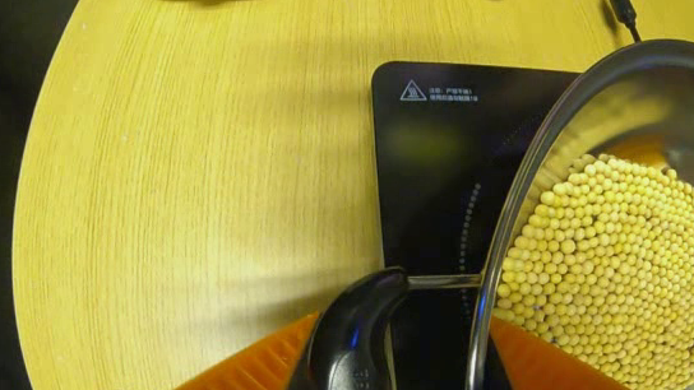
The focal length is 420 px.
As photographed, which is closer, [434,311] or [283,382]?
[283,382]

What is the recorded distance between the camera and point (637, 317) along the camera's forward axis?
0.154m

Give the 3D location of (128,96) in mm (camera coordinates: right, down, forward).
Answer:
(-125, -58, 200)

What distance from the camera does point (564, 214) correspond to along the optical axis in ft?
0.524

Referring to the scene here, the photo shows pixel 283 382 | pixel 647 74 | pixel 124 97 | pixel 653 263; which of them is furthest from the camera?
pixel 124 97

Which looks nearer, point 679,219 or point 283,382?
point 283,382

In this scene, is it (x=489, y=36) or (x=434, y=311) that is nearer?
(x=434, y=311)

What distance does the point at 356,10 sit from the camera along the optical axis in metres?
0.218

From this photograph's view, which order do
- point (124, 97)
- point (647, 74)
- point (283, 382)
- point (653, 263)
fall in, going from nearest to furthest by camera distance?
point (283, 382)
point (647, 74)
point (653, 263)
point (124, 97)

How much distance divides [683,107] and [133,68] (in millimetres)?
295

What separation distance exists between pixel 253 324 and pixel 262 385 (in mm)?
91

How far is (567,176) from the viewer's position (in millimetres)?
165

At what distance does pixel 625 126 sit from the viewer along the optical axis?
15.6 cm

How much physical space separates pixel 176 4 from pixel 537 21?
0.238 m

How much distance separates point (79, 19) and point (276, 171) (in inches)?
7.47

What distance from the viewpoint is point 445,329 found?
161 mm

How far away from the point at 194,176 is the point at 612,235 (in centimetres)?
20.3

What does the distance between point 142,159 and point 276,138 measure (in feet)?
0.240

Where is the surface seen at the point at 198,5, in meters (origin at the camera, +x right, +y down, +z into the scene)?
(-0.095, -0.127, 0.213)

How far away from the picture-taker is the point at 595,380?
0.081m

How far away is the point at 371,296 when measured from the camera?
0.116 metres

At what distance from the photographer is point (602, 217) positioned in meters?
0.160

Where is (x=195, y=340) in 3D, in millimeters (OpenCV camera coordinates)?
(-75, 81, 178)
